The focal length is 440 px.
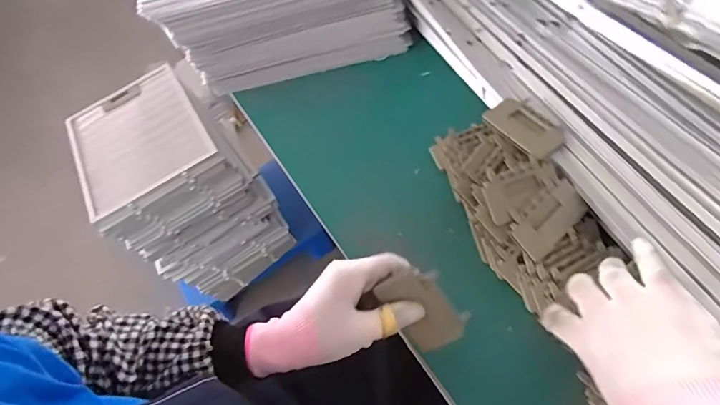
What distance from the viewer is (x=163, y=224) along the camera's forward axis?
2.861ft

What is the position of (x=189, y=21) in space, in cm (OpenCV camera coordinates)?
(-25.6, -27.1, 66.3)

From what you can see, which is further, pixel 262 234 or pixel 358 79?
pixel 262 234

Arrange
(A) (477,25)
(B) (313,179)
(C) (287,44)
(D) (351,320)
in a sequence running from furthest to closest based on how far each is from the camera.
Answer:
1. (B) (313,179)
2. (C) (287,44)
3. (A) (477,25)
4. (D) (351,320)

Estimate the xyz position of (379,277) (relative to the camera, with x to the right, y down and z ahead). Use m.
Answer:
(0.017, 0.064, 0.373)

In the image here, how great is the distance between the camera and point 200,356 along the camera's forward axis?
0.359m

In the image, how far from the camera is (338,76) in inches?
29.08

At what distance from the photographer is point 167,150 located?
0.897 meters

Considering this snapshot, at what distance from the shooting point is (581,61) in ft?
1.710

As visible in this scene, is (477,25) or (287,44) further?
(287,44)

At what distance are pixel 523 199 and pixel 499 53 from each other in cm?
22.5

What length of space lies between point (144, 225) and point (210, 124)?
390 mm

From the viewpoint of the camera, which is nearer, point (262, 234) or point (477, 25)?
point (477, 25)

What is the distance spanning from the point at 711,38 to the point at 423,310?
34.3 centimetres

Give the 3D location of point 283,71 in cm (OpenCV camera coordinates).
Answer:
(-12.7, -21.5, 72.8)

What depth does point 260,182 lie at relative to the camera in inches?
38.99

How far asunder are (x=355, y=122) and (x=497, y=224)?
406 mm

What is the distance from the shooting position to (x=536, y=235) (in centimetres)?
43.5

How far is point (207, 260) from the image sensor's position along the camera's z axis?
40.66 inches

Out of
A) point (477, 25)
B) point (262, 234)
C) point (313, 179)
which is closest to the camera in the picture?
point (477, 25)

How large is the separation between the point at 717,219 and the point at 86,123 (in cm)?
112.4

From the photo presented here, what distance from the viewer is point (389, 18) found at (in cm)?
65.5

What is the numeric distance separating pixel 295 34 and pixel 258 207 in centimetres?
45.3
